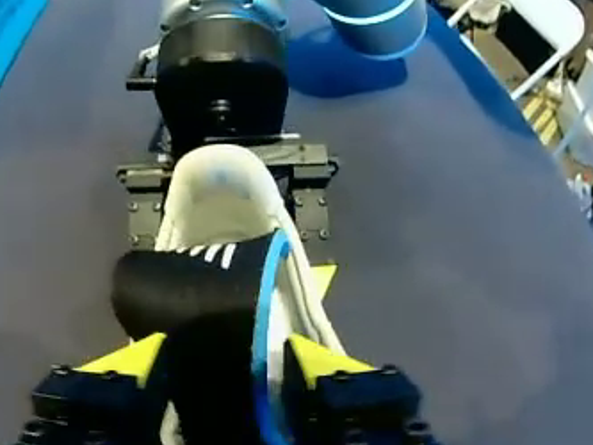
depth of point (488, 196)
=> Maybe 0.321 metres.
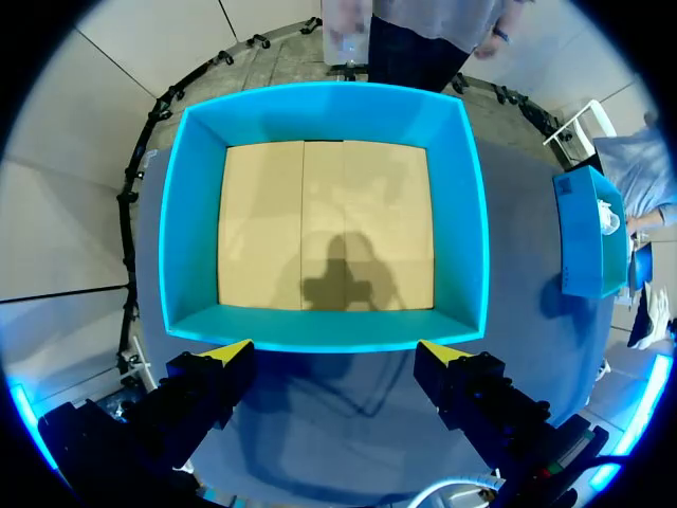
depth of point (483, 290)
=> Maybe 0.205 metres.
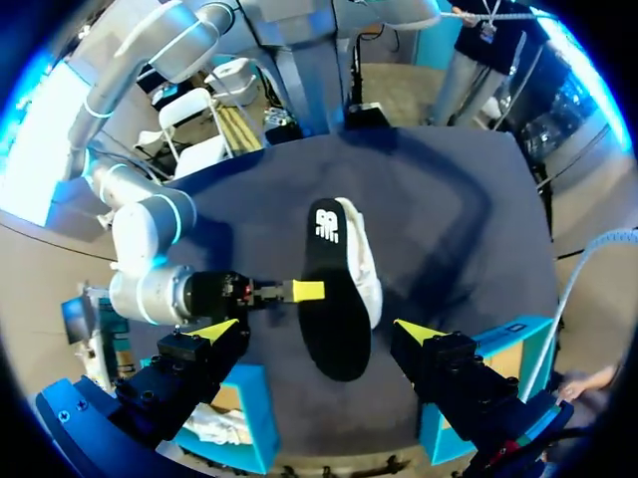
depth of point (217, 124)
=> Maybe 1.023 metres.
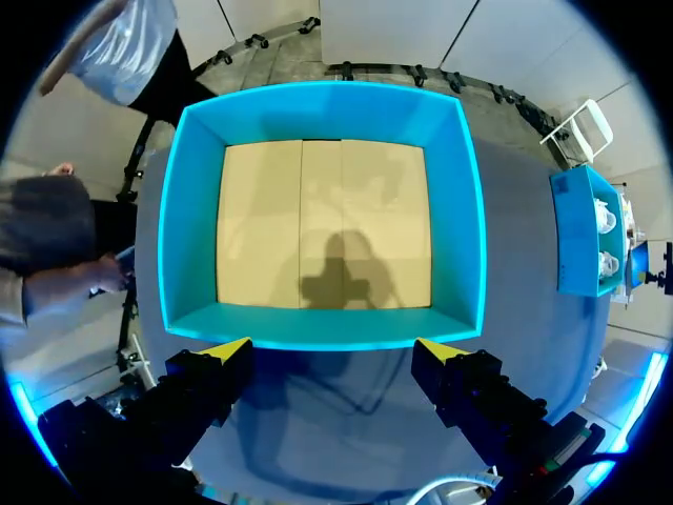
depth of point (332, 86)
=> Maybe 0.208 metres.
